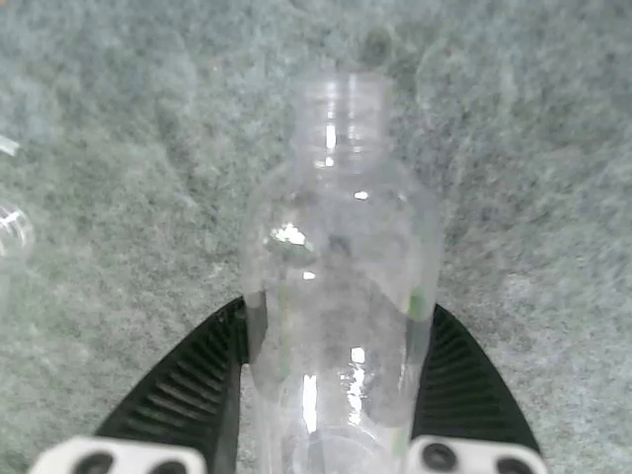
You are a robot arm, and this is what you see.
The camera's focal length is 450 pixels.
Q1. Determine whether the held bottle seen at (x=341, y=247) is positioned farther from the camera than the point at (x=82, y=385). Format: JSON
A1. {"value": false}

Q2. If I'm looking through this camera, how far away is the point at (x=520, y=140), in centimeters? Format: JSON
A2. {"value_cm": 11.1}

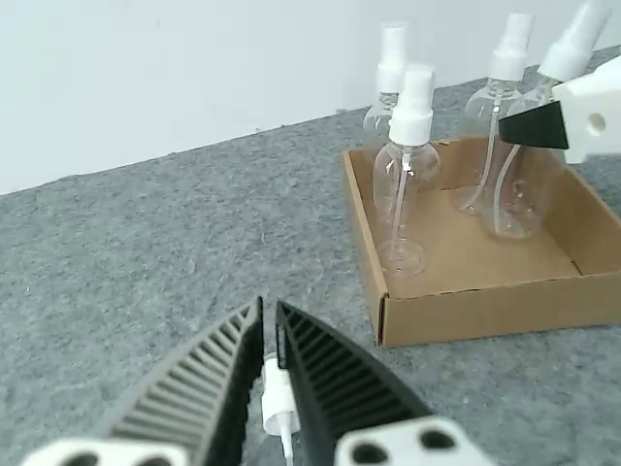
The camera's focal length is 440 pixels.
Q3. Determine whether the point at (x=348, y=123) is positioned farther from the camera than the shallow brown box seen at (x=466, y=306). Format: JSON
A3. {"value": true}

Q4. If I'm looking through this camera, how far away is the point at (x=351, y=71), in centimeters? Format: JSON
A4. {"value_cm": 48.2}

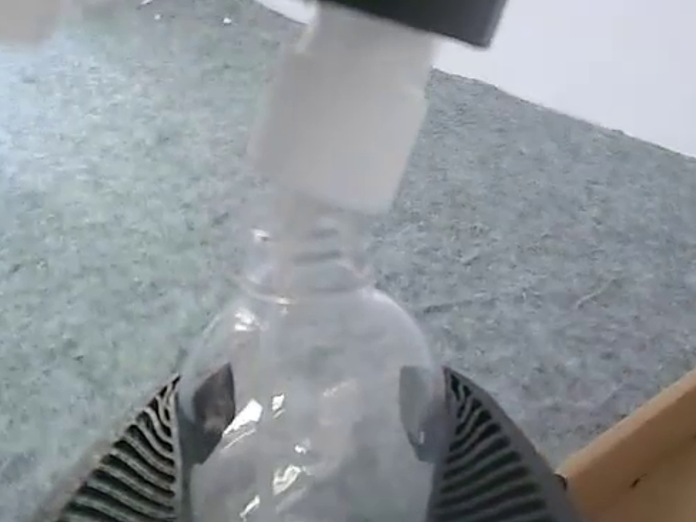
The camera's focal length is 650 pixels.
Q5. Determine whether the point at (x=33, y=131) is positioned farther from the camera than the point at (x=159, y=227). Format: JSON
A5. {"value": true}

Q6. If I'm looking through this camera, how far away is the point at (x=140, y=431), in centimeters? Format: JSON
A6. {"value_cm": 9.7}

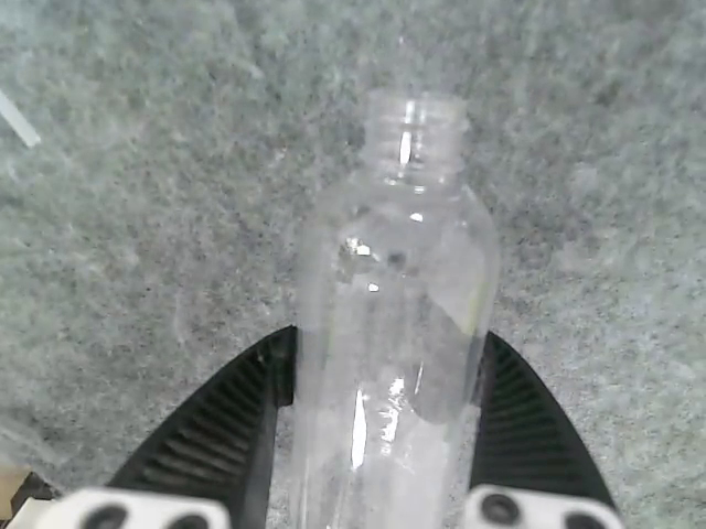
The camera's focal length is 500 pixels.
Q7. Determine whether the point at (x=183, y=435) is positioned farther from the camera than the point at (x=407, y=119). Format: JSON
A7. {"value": false}

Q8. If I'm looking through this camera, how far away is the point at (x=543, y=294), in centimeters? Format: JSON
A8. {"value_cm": 15.5}

